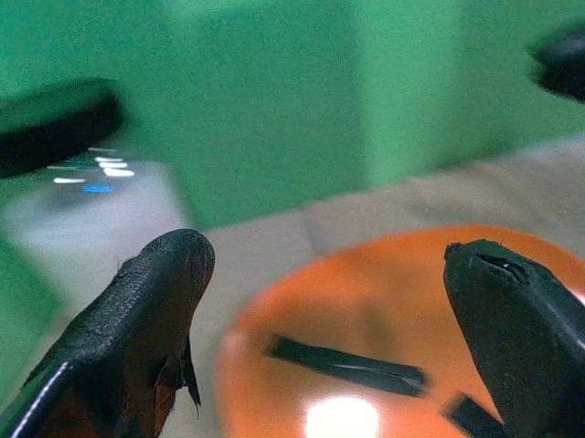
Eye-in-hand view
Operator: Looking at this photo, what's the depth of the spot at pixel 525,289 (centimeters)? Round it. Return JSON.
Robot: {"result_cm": 7}
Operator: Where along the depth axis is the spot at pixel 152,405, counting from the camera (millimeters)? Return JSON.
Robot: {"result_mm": 70}
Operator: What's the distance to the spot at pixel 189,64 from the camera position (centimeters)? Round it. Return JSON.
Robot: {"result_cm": 29}
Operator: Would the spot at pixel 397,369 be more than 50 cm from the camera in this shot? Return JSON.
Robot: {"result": false}
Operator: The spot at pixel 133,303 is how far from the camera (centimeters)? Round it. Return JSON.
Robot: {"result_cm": 7}
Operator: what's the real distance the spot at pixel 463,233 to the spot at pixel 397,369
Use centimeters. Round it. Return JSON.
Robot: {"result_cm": 12}
